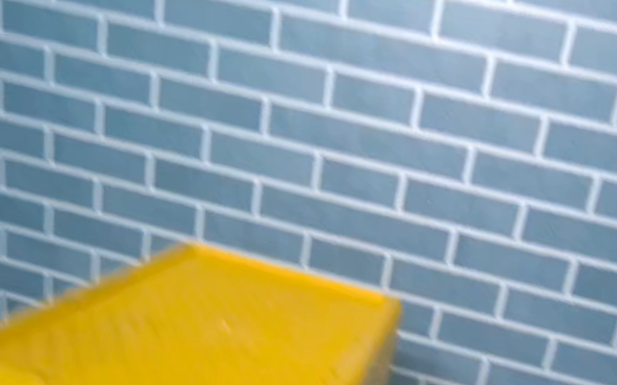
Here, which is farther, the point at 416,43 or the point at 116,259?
the point at 116,259

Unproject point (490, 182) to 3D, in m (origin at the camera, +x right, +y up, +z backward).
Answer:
(0.187, 0.009, -0.521)

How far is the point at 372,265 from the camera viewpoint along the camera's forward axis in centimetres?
58.4

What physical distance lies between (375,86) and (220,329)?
296 millimetres

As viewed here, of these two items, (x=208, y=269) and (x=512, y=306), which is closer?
(x=208, y=269)

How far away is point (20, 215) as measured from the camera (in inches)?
28.23

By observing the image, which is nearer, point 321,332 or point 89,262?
point 321,332

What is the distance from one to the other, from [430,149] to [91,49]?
1.238 ft

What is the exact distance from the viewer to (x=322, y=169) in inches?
23.00

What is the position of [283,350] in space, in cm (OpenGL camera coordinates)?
(-1.2, -9.1, -32.8)

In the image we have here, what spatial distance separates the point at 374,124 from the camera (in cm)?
55.4

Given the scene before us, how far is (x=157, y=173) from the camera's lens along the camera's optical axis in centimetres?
64.9

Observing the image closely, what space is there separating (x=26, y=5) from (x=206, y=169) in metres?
0.245

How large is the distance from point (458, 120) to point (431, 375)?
0.862ft

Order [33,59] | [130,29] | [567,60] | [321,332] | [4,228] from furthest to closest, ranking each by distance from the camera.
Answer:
[4,228], [33,59], [130,29], [567,60], [321,332]

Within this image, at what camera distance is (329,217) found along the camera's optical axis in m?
0.592

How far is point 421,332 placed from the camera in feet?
1.875

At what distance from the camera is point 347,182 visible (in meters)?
0.578

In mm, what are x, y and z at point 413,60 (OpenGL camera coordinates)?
(107, 118, -528)

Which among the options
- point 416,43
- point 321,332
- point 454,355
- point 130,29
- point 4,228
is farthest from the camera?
point 4,228

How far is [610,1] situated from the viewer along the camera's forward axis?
1.491 ft

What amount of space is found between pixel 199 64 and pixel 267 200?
14.8cm

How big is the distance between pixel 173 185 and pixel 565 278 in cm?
43.8
